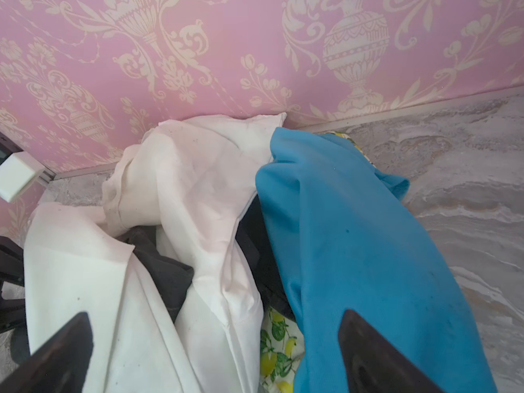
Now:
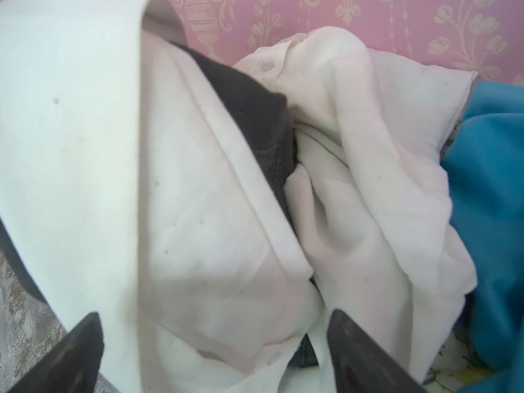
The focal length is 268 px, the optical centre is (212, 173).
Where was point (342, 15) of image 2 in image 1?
[185, 99]
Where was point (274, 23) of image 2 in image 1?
[143, 115]
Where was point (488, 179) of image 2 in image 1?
[280, 207]
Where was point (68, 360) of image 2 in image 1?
on the gripper
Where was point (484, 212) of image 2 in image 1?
[286, 230]
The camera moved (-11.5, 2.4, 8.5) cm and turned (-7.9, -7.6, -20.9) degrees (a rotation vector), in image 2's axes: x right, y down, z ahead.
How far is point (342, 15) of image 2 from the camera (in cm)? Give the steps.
Same point in image 1: (185, 99)
Lens distortion: small, but non-square pixels can throw off triangulation
Depth ≈ 39.5 cm
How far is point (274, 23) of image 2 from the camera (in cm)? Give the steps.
Same point in image 1: (143, 115)
Lens distortion: small, but non-square pixels can throw off triangulation
Depth ≈ 46.4 cm
